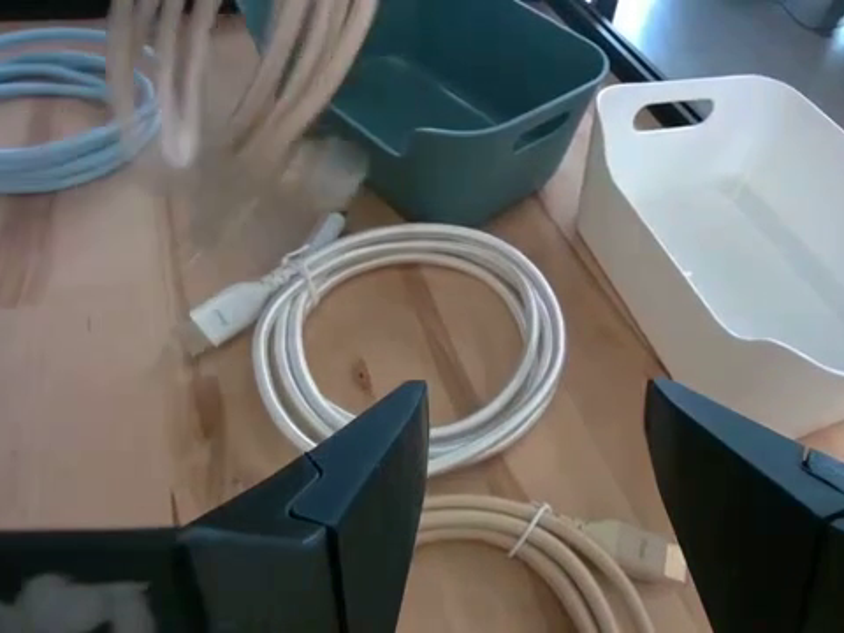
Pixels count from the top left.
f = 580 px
Q1. How far is the white coil at (414, 343) laterally from where the fingertips are (cm)? No need to be exact.
A1. left 5 cm

Q2. What is the full left/right, up/down, forward/back move of the jaws toward the tan coil at (552, 535) (cm)? No need to be exact.
A2. right 1 cm, down 10 cm and forward 9 cm

